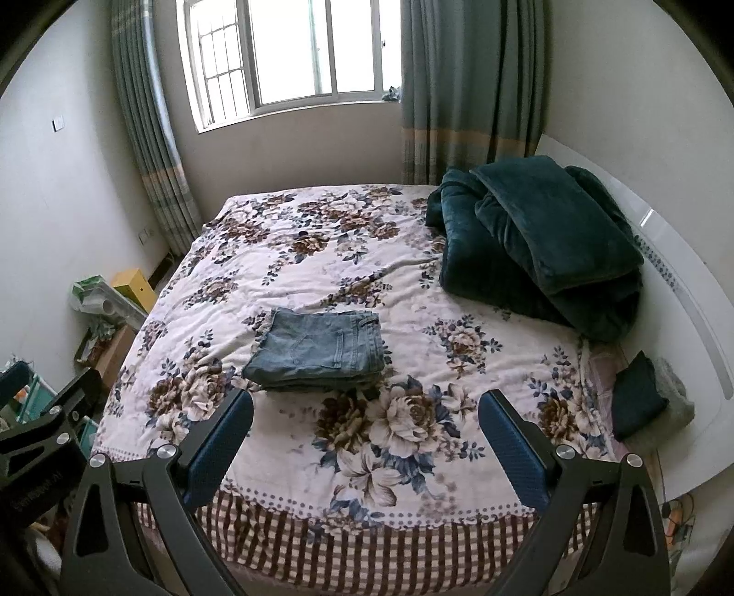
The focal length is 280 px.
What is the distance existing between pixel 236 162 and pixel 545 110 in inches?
81.58

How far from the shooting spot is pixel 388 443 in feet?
1.995

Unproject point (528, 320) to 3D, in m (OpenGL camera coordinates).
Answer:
(0.556, -0.031, -0.841)

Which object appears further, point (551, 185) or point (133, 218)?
point (133, 218)

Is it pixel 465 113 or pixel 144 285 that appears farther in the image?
pixel 144 285

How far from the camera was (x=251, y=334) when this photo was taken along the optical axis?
0.828 metres

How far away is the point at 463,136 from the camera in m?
1.391

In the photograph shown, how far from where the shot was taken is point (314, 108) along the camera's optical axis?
53.91 inches

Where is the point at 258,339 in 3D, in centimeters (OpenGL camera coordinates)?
(-32.2, -8.4, -81.5)

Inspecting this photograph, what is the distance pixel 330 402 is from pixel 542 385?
599mm

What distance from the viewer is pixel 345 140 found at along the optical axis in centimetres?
152.5

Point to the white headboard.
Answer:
[679, 294]

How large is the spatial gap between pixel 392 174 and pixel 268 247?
3.281 ft

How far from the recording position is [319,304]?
919 mm

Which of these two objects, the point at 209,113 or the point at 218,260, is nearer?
the point at 218,260

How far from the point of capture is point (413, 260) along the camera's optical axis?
41.25 inches

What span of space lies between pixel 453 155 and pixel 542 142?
0.592 m

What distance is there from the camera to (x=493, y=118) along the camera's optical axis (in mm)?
1262

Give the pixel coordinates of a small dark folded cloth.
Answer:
(638,394)
